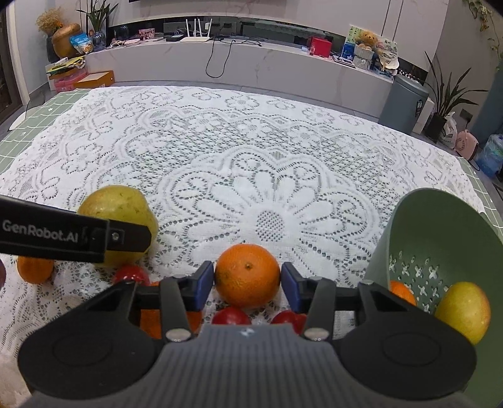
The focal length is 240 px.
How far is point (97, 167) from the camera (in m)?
0.26
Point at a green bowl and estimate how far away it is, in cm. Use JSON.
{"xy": [435, 243], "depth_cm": 18.6}
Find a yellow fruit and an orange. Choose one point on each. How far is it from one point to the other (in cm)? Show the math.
Yellow fruit: at (121, 203), depth ≈ 15.1 cm
Orange: at (247, 272), depth ≈ 15.0 cm
Difference in the image plane ≈ 10.1 cm
Depth difference = 15.1 − 15.0 = 0.1 cm
Total distance = √(difference in the image plane² + depth difference²) = √(10.1² + 0.1²) = 10.1 cm
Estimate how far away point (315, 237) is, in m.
0.22
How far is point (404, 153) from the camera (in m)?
0.35
